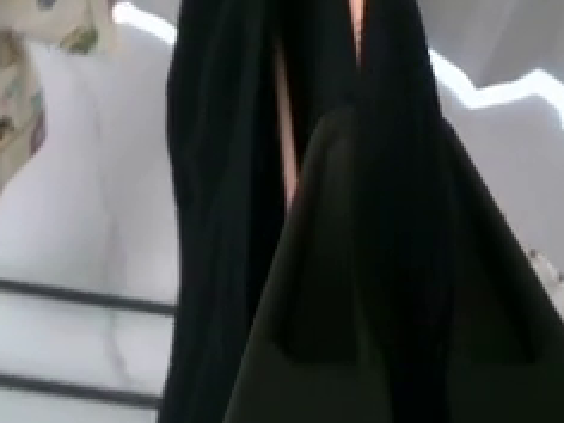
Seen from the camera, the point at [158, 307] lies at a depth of 1.26 meters.
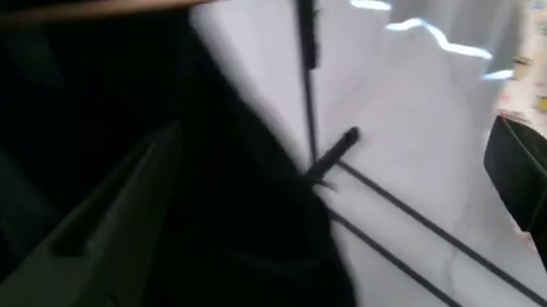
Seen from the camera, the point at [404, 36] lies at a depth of 1.48 meters.
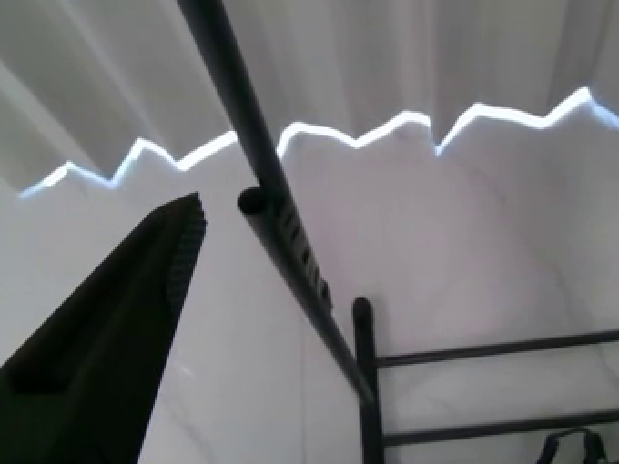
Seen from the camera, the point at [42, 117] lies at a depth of 1.29 meters.
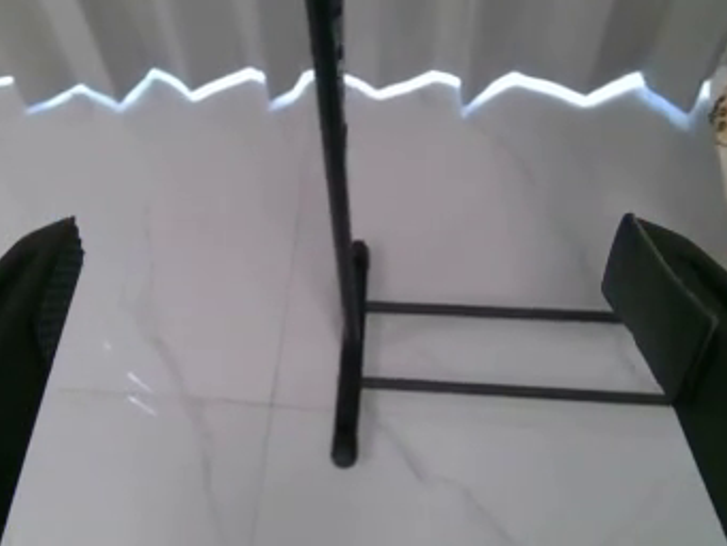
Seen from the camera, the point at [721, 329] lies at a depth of 0.17 meters.
